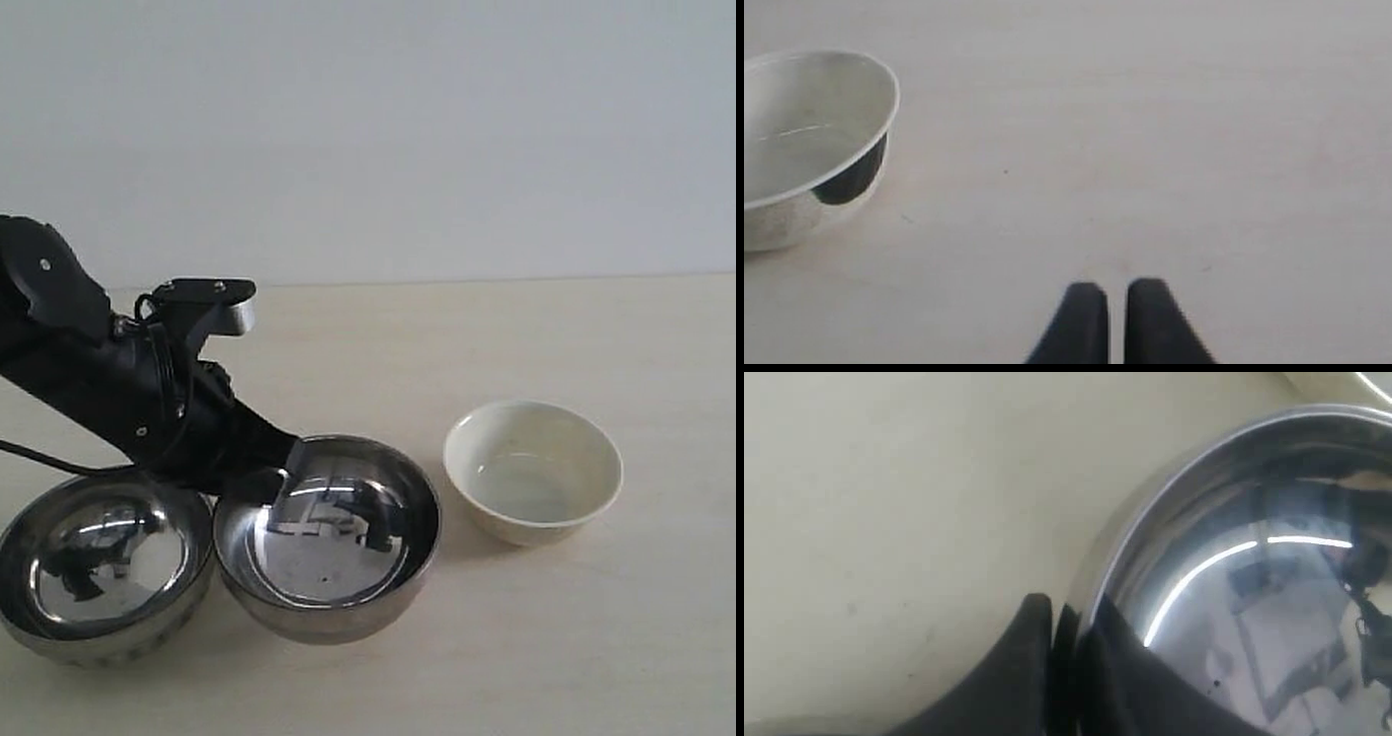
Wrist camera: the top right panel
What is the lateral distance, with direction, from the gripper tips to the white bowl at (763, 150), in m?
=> Left 0.188 m.
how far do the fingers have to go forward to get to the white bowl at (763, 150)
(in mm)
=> 283 mm.
